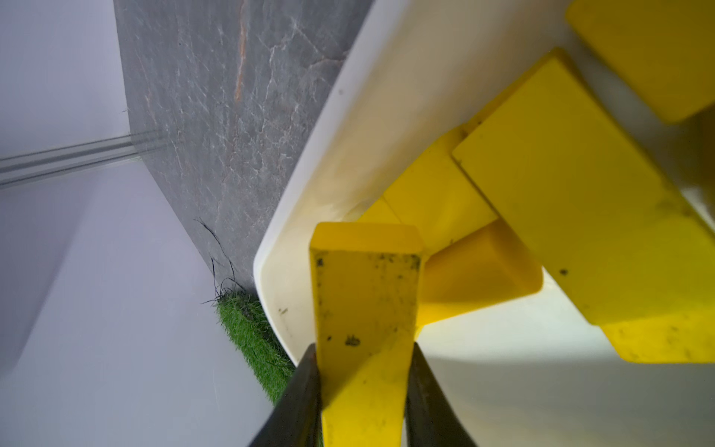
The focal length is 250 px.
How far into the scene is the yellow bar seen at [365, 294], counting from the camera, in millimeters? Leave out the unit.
66
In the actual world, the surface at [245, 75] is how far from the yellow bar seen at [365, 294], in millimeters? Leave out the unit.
176
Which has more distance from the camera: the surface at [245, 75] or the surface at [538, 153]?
surface at [245, 75]
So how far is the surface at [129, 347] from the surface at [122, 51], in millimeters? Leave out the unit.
433
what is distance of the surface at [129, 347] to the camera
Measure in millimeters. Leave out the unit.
434
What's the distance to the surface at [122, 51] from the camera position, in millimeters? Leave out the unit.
308
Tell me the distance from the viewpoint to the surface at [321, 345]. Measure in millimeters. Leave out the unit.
72
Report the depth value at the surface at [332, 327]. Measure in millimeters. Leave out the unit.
70
